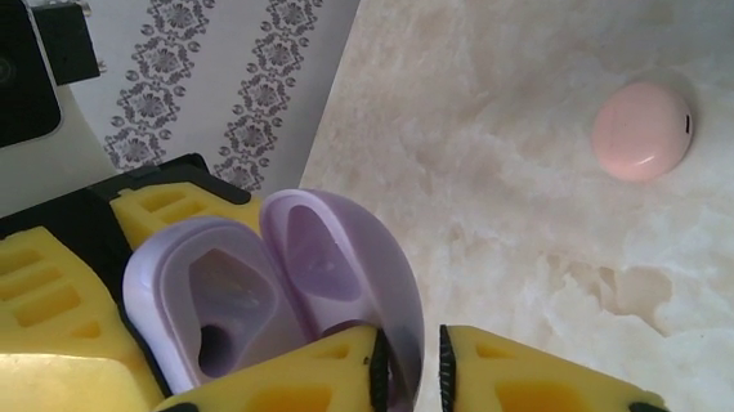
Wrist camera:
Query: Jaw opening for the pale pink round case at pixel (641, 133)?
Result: Approx. 1.8 inches.
